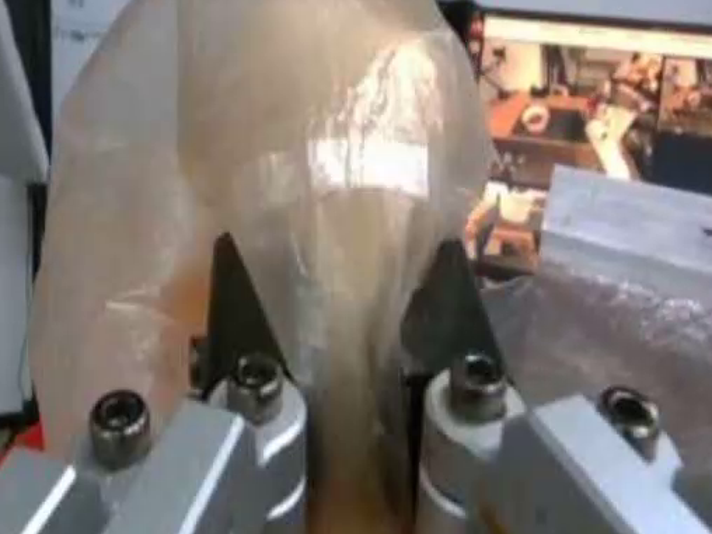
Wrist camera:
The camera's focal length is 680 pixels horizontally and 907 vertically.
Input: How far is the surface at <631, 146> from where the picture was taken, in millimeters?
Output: 1221 mm
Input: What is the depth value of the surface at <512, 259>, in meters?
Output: 1.278 m
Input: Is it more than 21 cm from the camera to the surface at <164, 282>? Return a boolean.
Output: false
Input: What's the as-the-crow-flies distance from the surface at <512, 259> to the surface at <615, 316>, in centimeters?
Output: 98.0 cm
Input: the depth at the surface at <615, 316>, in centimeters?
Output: 31.2 cm
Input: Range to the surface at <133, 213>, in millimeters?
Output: 126 mm
